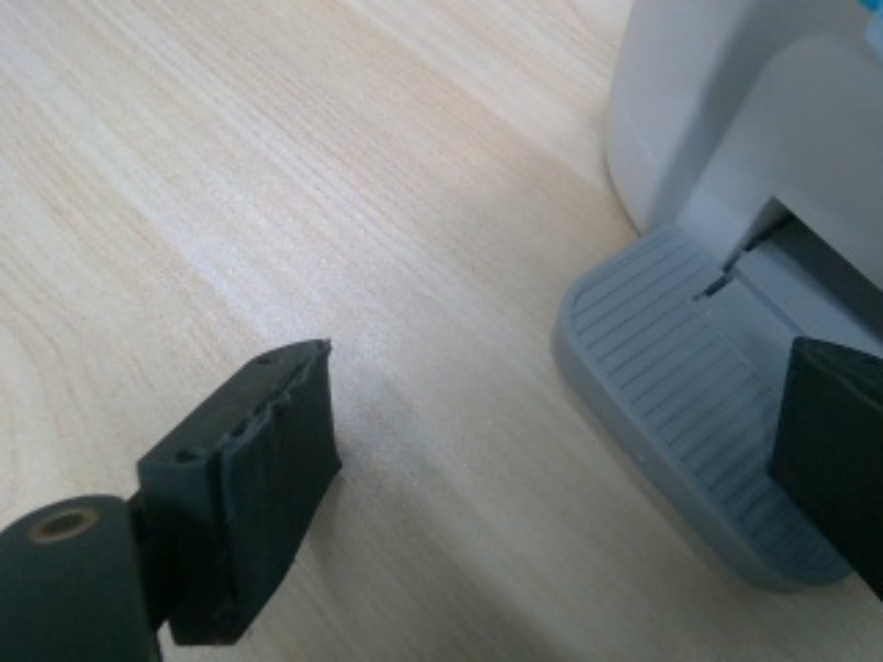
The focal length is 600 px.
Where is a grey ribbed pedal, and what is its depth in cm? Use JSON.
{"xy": [680, 393], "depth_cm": 11.0}
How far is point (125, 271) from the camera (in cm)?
11.8
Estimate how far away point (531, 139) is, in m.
0.15
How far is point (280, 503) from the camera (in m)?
0.07
